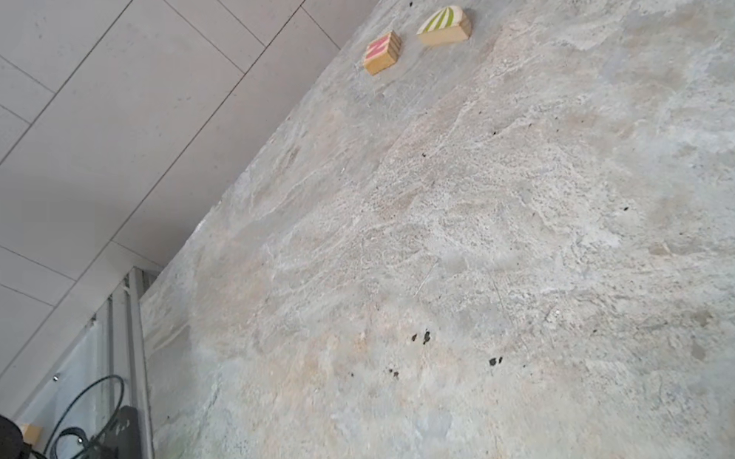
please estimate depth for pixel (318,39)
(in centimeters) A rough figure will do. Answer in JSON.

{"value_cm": 60}

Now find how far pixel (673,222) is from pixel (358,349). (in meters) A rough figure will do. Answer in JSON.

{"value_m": 0.19}

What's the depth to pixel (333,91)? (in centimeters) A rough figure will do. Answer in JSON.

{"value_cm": 52}

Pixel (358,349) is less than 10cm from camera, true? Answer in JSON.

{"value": false}

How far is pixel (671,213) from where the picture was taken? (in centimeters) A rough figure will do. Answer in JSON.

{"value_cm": 21}

